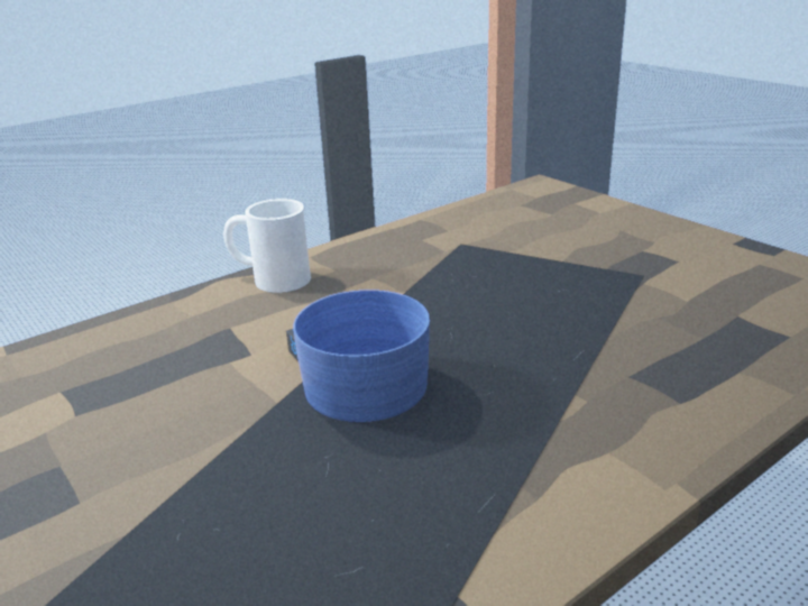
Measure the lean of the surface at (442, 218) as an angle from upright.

90 degrees

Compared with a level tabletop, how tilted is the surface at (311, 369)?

87 degrees

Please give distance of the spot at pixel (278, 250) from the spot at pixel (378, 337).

19.0 cm

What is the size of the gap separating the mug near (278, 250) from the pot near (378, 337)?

16.6 cm

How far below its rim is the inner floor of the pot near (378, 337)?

6.6 cm

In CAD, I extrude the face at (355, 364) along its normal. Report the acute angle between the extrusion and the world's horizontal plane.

1 degree

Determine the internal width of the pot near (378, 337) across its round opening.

11.8 cm

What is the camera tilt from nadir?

62 degrees

